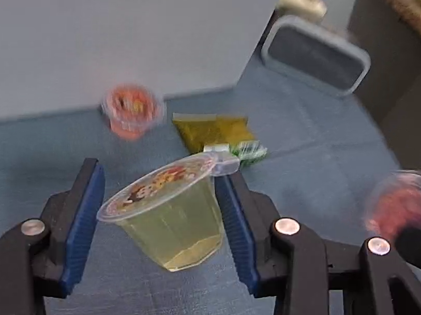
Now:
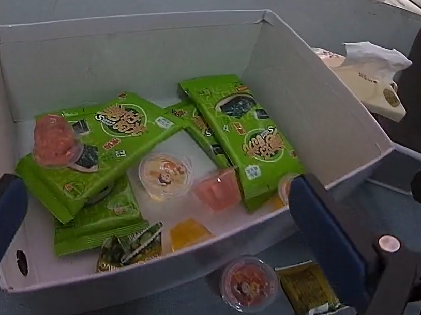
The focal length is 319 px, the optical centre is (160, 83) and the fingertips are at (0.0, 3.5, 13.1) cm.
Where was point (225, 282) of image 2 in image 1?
[108, 95]
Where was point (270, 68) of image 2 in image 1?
out of view
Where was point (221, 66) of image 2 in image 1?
out of view
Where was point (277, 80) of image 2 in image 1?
out of view
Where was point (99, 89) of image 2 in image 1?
out of view
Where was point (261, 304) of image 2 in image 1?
[144, 123]
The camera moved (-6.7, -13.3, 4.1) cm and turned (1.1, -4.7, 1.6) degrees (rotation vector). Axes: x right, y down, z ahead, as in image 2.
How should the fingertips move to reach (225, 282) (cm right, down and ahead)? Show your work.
Same point in image 1: (108, 95)
Lens distortion: too large to triangulate
Depth ≈ 20.1 cm
Right of the camera ≈ 4.8 cm
Down from the camera ≈ 14.8 cm
Offset = (right, down, depth) - fingertips = (4.8, 14.8, 20.1) - (0.0, 3.5, 13.1) = (4.8, 11.3, 7.0) cm
Is that point where the fingertips would close? no
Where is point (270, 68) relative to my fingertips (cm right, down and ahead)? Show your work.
Same point in image 1: out of view, so can't triangulate
Depth ≈ 34.7 cm
Right of the camera ≈ 12.5 cm
Down from the camera ≈ -1.8 cm
Offset = (right, down, depth) - fingertips = (12.5, -1.8, 34.7) - (0.0, 3.5, 13.1) = (12.5, -5.3, 21.6) cm
Is that point where the fingertips would close? no
